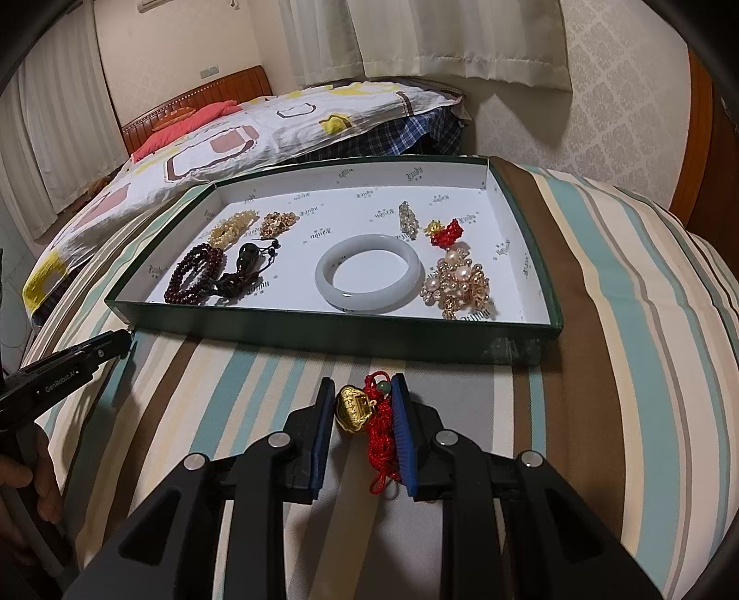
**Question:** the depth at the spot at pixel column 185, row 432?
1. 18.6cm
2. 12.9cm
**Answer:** 2. 12.9cm

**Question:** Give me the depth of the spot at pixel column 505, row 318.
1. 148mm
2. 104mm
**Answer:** 1. 148mm

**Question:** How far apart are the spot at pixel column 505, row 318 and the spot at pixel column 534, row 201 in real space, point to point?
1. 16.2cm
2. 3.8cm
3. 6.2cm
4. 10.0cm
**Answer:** 1. 16.2cm

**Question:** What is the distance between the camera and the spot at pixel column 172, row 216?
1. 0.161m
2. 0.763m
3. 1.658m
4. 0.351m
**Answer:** 4. 0.351m

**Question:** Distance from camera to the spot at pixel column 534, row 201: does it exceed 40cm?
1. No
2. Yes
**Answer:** 1. No

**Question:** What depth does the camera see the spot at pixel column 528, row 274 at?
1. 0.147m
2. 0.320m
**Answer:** 1. 0.147m

